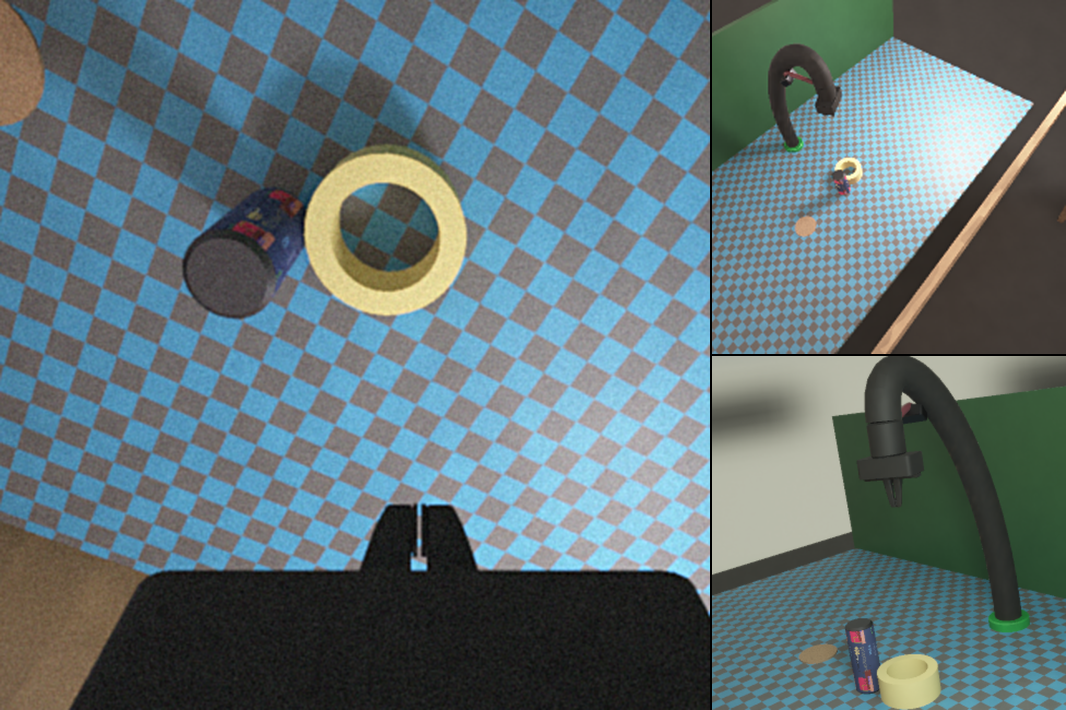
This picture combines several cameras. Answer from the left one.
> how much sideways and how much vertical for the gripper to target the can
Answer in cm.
Left 9.7 cm; up 1.3 cm
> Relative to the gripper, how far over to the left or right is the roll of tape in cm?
Left 4.3 cm
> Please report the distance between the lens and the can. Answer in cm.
34.8 cm
